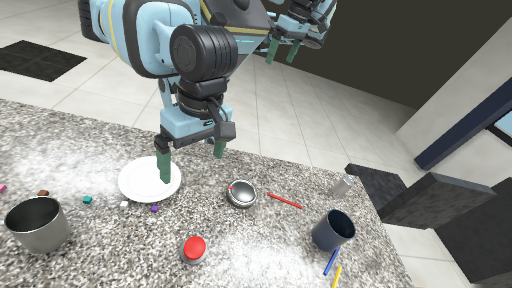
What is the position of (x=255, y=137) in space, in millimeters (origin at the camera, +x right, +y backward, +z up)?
(-6, -2319, 72)

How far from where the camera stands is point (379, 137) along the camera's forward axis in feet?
11.171

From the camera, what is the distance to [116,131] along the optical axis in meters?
0.773

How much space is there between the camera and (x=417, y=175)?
291.0 centimetres

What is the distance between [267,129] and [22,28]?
2969 mm

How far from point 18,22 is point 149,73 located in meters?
3.543

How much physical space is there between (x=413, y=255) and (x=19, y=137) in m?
2.619

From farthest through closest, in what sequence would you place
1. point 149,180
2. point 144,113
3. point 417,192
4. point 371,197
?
point 144,113
point 371,197
point 417,192
point 149,180

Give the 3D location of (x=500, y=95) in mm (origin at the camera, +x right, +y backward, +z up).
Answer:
(2711, -2332, 538)

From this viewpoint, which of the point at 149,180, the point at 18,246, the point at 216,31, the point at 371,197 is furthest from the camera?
the point at 371,197

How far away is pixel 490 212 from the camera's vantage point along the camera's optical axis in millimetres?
1807

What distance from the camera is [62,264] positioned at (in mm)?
463

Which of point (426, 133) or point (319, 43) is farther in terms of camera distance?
point (426, 133)

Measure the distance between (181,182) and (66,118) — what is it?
47.3 centimetres

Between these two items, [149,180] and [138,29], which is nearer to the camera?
[138,29]

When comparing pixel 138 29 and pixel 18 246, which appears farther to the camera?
pixel 18 246

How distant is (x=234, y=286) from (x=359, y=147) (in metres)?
2.849

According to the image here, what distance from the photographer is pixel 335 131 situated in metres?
3.049

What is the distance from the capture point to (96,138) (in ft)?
2.373

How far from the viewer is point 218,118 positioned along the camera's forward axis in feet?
0.964

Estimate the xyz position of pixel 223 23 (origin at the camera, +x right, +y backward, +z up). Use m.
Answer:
(-0.111, -0.715, 0.410)

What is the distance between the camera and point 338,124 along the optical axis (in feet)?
10.664

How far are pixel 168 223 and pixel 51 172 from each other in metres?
0.360
